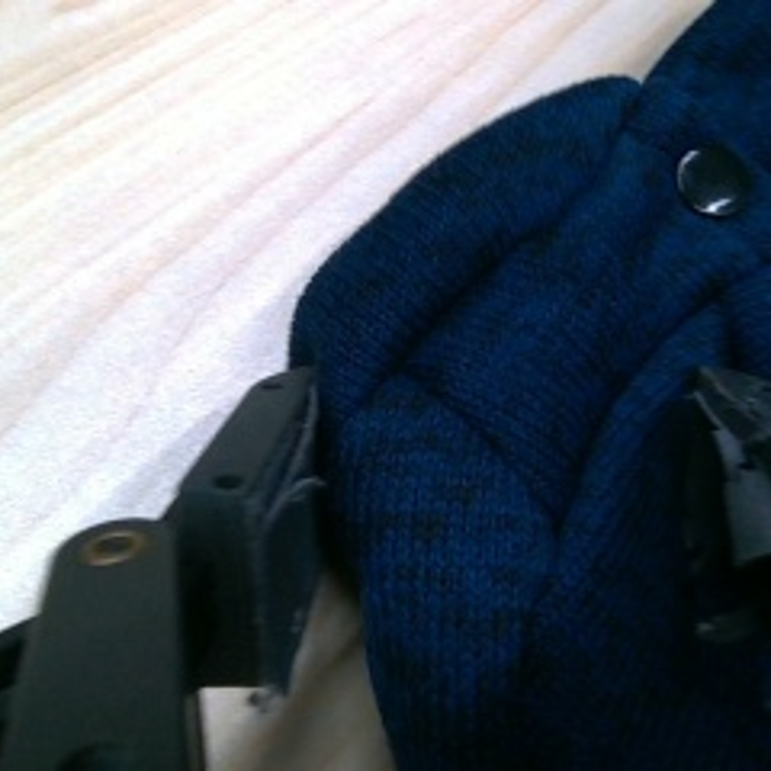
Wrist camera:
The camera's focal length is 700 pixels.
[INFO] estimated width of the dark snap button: 1.1 centimeters
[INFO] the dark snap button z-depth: 10.4 centimeters
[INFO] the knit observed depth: 9.1 centimeters
